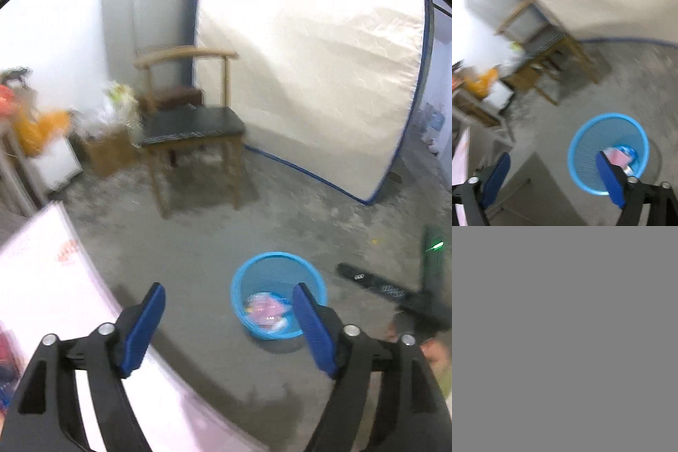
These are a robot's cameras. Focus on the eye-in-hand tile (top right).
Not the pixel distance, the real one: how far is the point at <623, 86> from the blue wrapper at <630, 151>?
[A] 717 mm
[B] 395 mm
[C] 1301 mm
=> [B]
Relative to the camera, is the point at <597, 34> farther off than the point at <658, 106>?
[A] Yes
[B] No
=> [A]
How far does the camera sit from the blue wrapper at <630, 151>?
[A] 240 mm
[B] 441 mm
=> [B]
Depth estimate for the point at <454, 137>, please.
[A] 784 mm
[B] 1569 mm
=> [B]
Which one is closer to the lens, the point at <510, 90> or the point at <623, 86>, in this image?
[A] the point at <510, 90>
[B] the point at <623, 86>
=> [B]
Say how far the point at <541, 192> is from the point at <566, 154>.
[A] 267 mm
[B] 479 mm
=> [A]
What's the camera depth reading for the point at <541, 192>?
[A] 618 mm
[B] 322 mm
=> [A]
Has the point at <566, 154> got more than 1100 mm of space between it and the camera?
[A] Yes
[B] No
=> [B]
